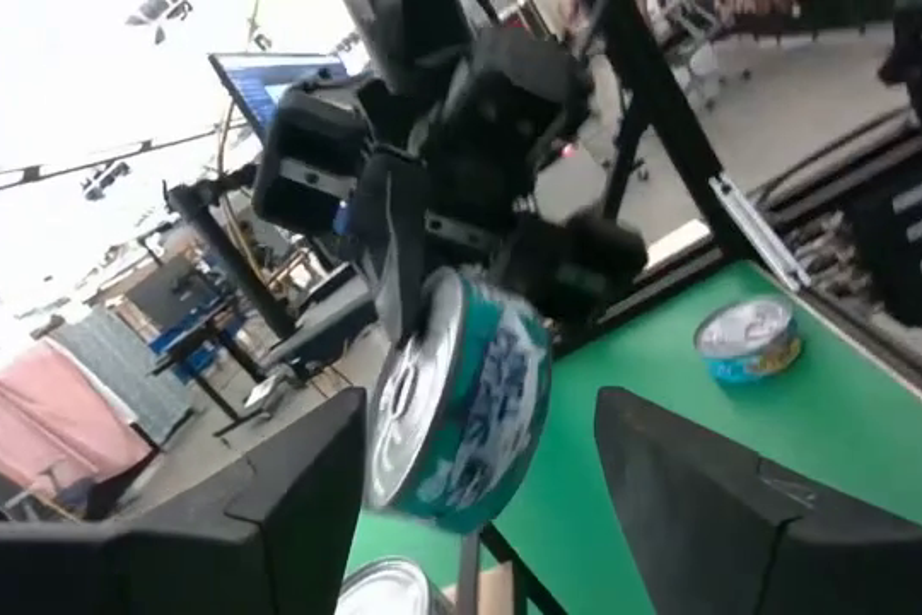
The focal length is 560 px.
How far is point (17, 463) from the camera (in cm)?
446.4
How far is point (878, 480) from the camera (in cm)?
34.4
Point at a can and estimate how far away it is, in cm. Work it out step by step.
Pixel: (455, 410)
Edges: (422, 520), (498, 290)
Size in pixels = sqrt((498 - 422)^2 + (520 - 290)^2) = 242 px
Physical size: about 7.2 cm
Depth = focal length * physical size / size in pixels = 560 * 7.2 / 242 = 16.7 cm
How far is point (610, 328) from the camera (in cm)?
69.8
